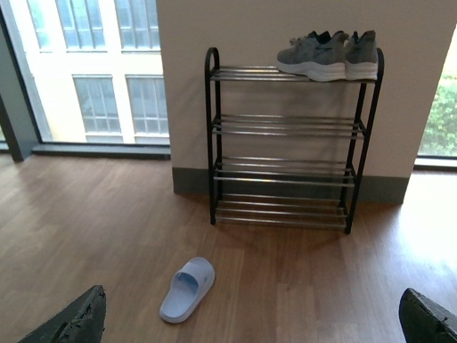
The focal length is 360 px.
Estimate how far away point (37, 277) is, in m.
1.00
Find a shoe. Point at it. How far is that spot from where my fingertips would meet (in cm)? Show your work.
Where the fingertips would meet: at (251, 297), depth ≈ 10.0 cm
Shoe: at (315, 55), depth ≈ 92.5 cm
Ahead = object depth - fingertip depth = 92.5 - 10.0 = 82.5 cm
Right of the fingertips ≈ 23.3 cm
Down from the fingertips ≈ -44.9 cm
Total distance = √(ahead² + right² + down²) = √(82.5² + 23.3² + (-44.9)²) = 96.8 cm
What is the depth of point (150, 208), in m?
1.30
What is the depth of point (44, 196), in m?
1.40
